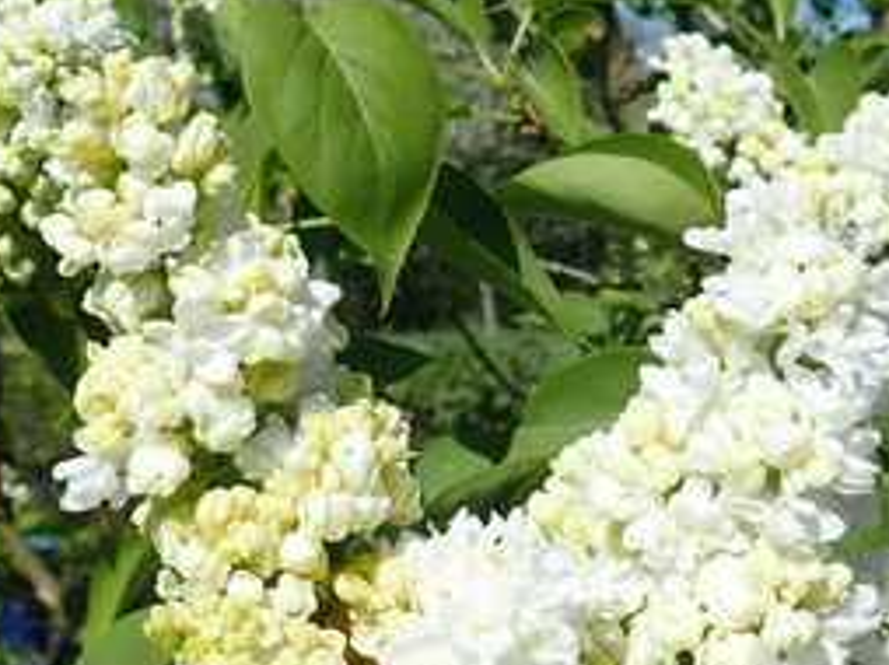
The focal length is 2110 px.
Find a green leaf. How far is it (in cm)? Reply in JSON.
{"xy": [348, 113], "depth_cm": 44.6}
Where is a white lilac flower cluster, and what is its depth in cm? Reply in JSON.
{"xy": [302, 481], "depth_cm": 41.5}
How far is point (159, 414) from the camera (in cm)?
41.6
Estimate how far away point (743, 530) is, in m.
0.417
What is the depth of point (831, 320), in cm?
43.7
